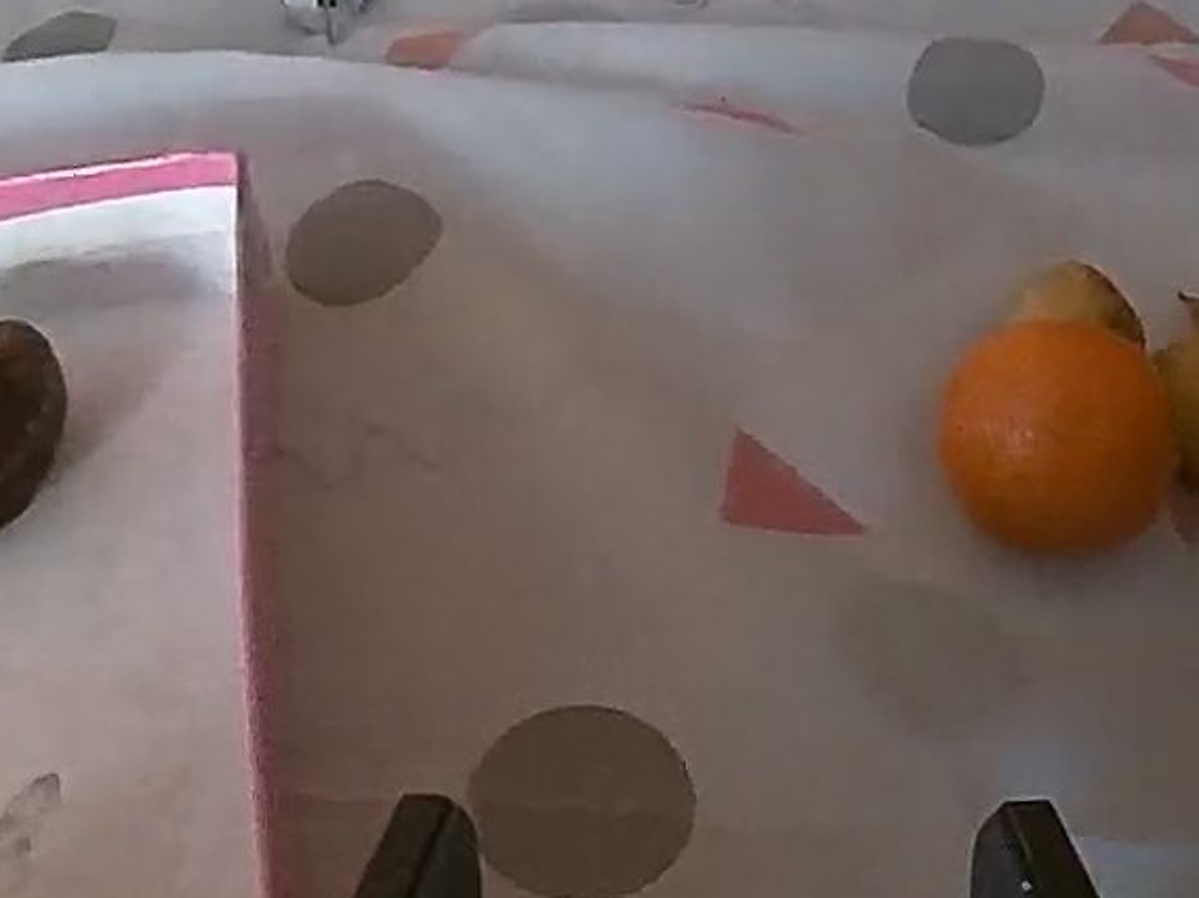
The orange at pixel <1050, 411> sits 19.0 cm from the camera.
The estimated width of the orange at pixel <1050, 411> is 3.7 cm.
